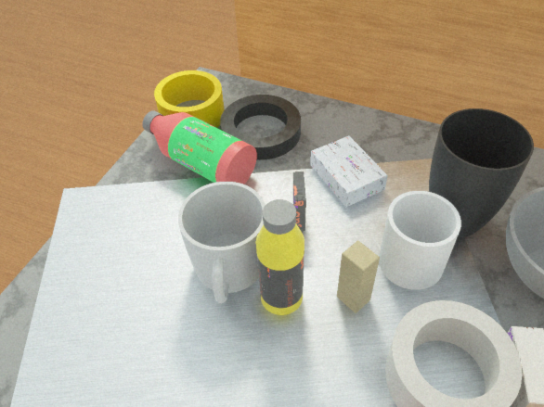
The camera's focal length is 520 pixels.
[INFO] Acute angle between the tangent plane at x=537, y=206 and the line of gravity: 15°
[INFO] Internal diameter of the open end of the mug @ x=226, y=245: 3.2 inches
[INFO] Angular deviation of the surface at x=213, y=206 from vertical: 2°
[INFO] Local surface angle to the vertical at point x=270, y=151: 1°
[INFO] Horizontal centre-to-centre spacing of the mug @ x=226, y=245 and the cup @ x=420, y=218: 8.1 inches
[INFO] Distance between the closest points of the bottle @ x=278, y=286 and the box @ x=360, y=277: 1.4 inches
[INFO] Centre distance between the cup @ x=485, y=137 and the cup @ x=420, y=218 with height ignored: 3.5 inches
